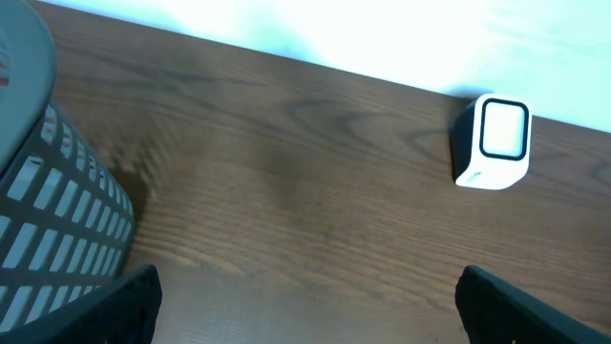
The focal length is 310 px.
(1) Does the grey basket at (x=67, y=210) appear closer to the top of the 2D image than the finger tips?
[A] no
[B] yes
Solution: B
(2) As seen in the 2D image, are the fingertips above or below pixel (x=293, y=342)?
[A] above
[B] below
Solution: A
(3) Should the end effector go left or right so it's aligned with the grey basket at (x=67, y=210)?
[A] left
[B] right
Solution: A
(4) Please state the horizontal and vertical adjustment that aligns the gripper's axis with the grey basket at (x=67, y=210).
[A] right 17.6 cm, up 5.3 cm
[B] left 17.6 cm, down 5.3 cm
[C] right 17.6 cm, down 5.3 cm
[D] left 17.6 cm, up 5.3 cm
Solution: B
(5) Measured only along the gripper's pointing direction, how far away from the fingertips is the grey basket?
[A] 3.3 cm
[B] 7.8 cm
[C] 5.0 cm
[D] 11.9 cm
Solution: D
